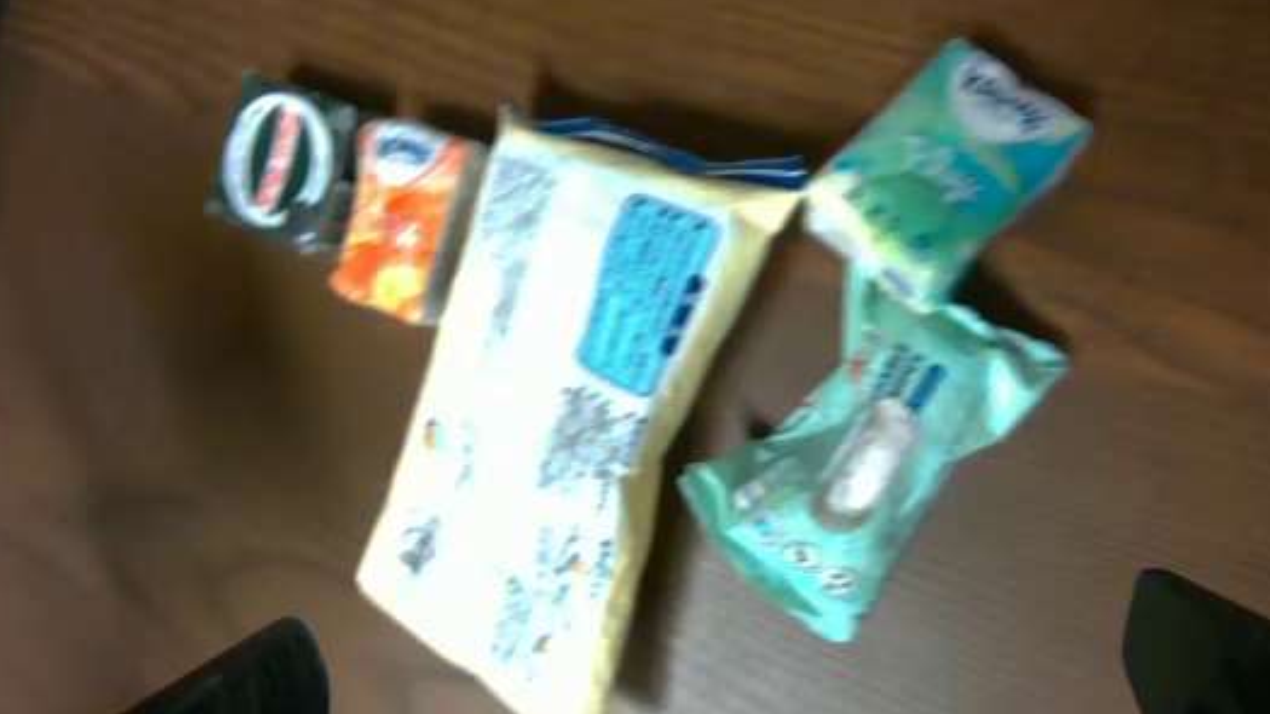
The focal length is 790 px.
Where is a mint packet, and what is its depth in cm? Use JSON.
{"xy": [973, 144], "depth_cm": 22.8}
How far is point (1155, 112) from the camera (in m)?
0.246
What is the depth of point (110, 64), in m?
0.385
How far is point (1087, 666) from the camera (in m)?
0.257
